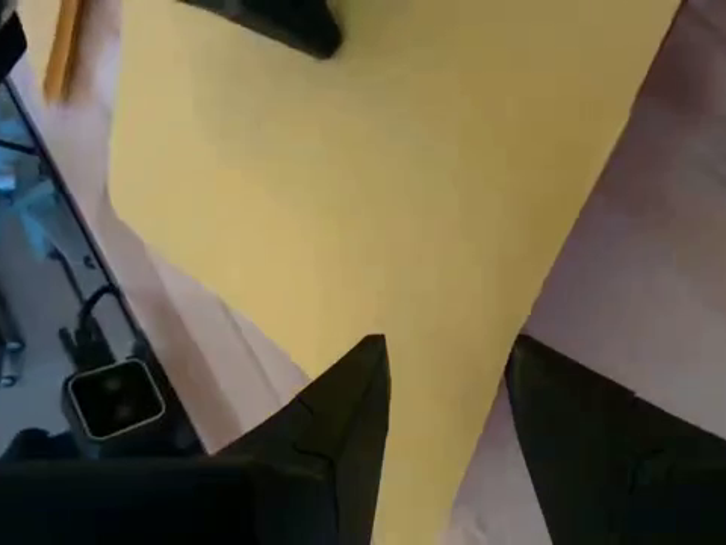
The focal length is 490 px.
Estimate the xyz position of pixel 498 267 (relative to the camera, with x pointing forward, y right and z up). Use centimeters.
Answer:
(15.8, 4.4, 0.2)

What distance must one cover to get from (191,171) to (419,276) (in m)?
0.15

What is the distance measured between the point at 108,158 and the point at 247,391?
0.596 ft

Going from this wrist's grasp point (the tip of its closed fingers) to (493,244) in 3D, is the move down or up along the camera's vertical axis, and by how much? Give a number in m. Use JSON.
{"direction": "up", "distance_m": 0.028}

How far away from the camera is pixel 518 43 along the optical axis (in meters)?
0.14

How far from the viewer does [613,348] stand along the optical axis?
137 mm

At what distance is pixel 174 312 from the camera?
0.31m

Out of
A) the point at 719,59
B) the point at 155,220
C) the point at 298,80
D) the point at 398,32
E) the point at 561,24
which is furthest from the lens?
the point at 155,220

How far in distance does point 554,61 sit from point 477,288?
7.3cm

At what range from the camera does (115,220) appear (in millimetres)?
341

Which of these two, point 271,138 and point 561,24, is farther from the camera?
point 271,138

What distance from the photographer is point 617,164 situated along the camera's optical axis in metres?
0.13

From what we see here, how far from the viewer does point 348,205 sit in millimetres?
198

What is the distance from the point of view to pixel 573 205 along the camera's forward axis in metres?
0.14

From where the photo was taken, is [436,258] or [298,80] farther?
[298,80]

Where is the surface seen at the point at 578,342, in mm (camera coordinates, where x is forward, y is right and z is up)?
(144, 66, -21)

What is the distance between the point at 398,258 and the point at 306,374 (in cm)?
8.2

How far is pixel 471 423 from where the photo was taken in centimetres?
17.5

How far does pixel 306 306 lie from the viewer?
225 millimetres

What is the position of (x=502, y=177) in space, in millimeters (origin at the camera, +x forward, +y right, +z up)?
(152, 44, 30)

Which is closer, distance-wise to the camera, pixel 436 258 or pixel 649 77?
pixel 649 77

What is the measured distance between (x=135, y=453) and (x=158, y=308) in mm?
87

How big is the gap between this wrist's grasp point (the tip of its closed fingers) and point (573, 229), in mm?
61

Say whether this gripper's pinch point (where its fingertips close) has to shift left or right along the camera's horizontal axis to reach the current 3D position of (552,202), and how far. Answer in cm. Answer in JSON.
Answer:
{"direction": "right", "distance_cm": 3.5}

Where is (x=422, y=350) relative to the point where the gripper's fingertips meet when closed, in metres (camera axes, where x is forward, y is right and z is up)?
(0.076, 0.001, -0.010)

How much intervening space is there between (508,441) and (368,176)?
4.29 inches

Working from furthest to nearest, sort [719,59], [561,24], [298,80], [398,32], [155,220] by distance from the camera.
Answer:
[155,220] → [298,80] → [398,32] → [561,24] → [719,59]
